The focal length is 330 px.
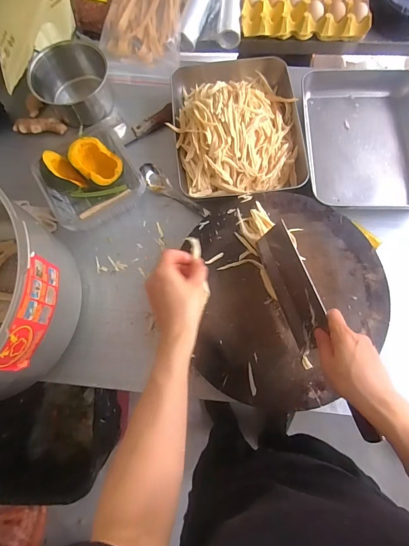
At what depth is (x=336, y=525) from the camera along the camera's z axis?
24.1 centimetres

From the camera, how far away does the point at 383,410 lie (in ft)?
1.141

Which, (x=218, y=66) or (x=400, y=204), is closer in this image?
(x=400, y=204)

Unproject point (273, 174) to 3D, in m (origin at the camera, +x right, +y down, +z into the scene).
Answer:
(0.131, -0.186, 0.610)

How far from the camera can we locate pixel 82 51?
61.5 cm

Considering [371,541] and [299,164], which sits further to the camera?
[299,164]

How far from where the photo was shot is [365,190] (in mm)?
619

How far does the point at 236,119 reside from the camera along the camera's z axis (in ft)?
1.899

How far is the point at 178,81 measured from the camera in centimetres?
67.4

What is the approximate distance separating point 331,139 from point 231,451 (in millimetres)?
612

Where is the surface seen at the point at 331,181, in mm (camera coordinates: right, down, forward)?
(244, -175, 621)

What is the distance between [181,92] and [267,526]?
0.722 metres

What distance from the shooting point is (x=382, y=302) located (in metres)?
0.523

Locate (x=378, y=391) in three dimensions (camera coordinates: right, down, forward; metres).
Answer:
(0.187, 0.127, 0.359)

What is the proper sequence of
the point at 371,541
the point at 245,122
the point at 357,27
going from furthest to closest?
the point at 357,27 → the point at 245,122 → the point at 371,541

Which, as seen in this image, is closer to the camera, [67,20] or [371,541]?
[371,541]

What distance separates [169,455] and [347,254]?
39.4 cm

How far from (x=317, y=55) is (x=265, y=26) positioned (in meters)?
0.284

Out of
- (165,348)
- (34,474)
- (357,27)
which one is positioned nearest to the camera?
(165,348)

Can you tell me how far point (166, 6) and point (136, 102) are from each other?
0.841 ft

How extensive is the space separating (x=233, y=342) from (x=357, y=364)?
0.193 m

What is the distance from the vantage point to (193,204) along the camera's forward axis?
2.058 ft

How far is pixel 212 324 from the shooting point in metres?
0.528
